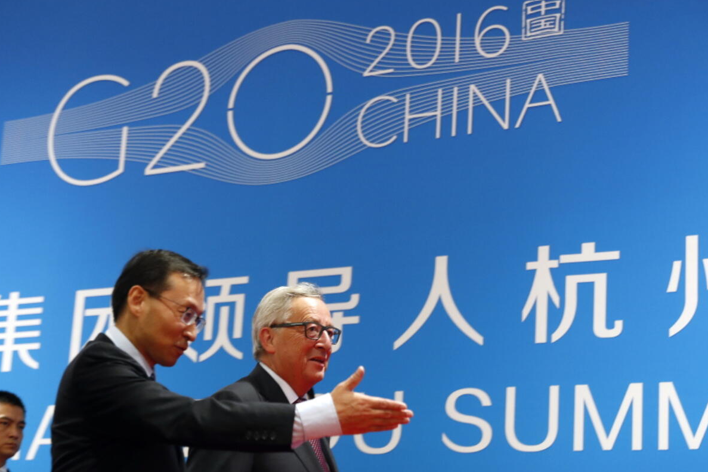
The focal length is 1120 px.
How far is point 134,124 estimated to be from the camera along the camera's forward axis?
4.70 m

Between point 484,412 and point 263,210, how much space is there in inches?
47.7

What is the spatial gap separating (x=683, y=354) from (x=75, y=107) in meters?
2.81

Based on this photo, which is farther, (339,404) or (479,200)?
(479,200)

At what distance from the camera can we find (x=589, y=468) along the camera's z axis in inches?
135

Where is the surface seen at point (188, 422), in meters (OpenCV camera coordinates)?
(-0.30, 0.34, 2.03)

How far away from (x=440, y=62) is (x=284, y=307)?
4.80 feet

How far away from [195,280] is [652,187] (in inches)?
71.1

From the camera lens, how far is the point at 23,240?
4.77 metres

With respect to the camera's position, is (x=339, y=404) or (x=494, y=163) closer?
(x=339, y=404)

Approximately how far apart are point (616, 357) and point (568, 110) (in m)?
0.87

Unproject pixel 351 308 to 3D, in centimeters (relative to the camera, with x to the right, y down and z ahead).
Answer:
(-1, 26, 400)

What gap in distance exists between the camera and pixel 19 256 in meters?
4.75

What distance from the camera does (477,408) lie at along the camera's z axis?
3.68 metres

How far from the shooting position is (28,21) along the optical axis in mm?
5114

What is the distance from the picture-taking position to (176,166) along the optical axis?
454cm

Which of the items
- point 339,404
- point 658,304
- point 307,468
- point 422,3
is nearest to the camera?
point 339,404

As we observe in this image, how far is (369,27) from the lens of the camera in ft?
14.1

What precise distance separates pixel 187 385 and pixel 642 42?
207 centimetres

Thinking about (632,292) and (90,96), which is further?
(90,96)

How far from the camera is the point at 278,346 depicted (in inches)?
116

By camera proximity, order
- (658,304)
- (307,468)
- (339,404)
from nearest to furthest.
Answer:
(339,404), (307,468), (658,304)

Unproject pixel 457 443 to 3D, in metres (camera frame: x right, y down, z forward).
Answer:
(0.34, 0.68, 3.68)
